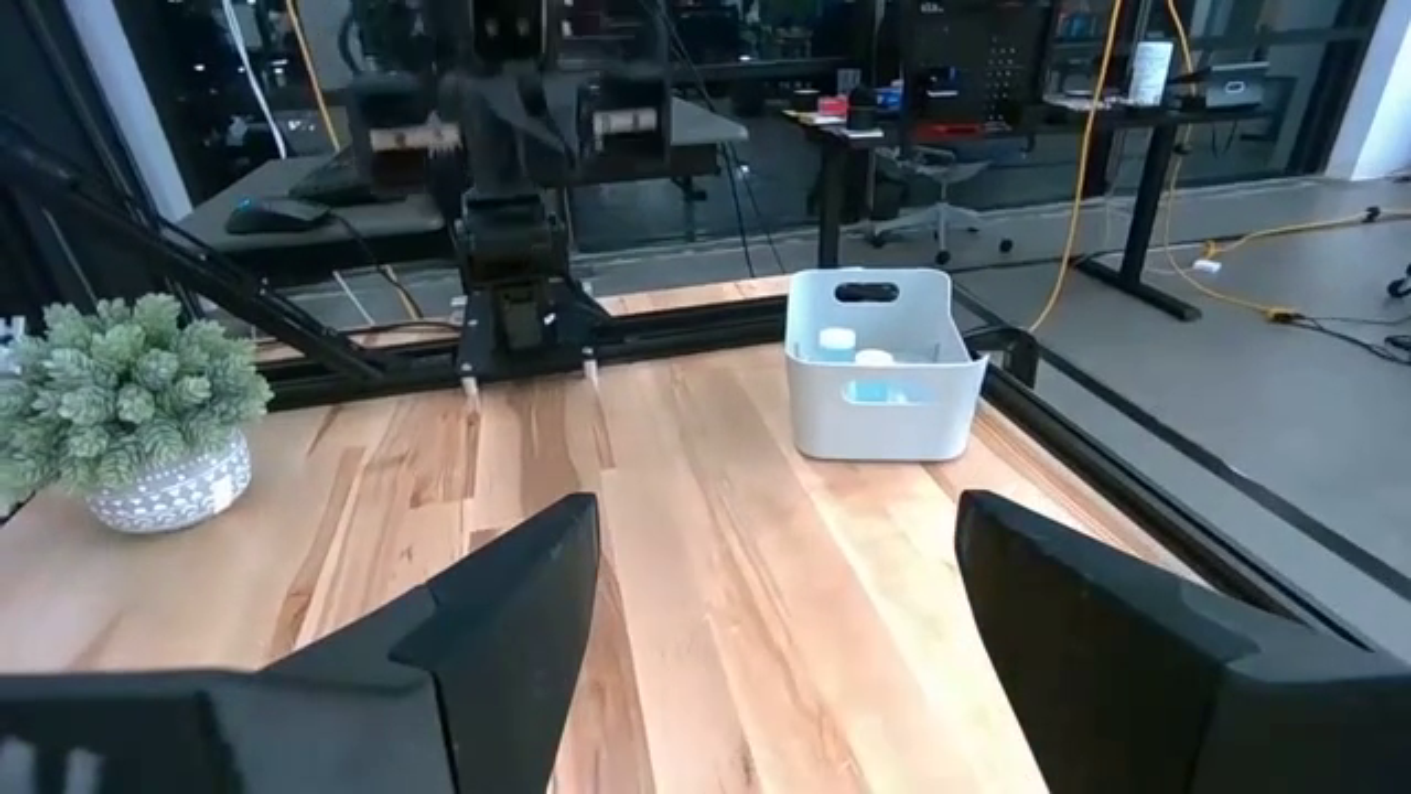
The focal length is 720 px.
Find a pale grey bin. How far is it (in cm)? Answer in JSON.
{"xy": [909, 428], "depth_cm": 49.8}
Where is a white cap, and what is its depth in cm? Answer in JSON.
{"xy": [834, 338], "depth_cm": 56.0}
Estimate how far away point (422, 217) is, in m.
0.955
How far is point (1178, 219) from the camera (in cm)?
368.8
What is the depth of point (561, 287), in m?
0.698
